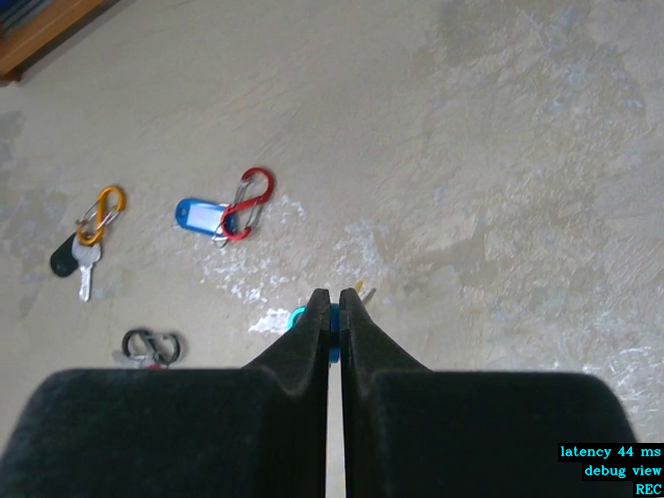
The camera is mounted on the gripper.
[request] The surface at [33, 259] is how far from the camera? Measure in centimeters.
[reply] 33.9
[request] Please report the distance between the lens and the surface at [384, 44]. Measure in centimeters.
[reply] 24.2
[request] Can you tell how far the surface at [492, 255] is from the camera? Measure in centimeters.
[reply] 22.9
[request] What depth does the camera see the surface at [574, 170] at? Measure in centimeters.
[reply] 21.5
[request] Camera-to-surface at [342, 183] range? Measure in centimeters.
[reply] 25.4
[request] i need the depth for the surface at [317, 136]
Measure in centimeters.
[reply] 25.7
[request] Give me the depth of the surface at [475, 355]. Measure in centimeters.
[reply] 23.4
